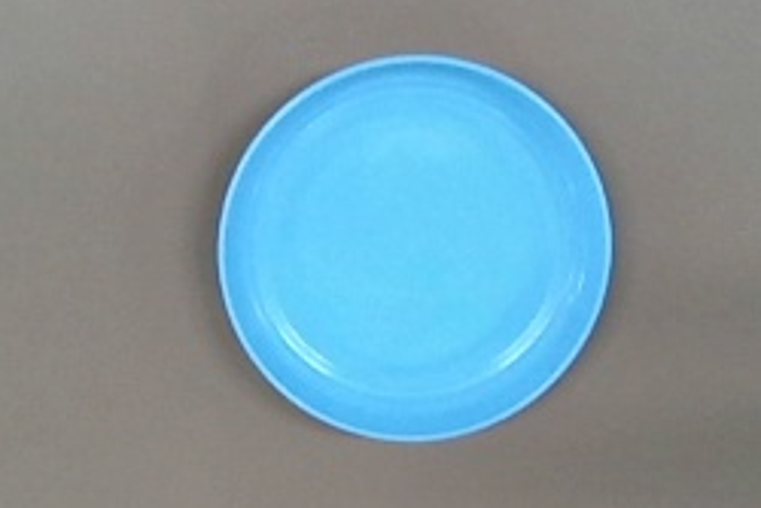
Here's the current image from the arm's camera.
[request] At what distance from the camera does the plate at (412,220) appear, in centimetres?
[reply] roughly 60.6 cm
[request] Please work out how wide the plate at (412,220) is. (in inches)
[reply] roughly 7.7 in
